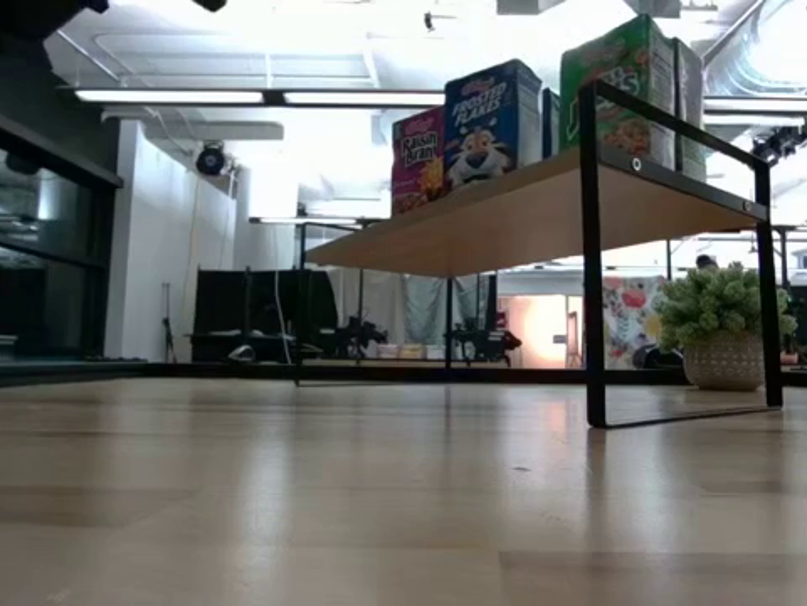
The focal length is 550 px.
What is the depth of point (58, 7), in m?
0.406
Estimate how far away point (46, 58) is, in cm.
43.0
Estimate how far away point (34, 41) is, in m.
0.426
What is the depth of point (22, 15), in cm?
40.4
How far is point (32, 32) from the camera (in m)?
0.420
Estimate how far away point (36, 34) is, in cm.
42.3
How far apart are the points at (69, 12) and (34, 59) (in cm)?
4.6
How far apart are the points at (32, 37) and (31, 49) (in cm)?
1.2
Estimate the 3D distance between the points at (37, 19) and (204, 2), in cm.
11.8
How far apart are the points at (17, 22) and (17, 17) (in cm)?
0.5
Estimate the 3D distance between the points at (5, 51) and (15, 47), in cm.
0.8
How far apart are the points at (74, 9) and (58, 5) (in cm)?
1.3
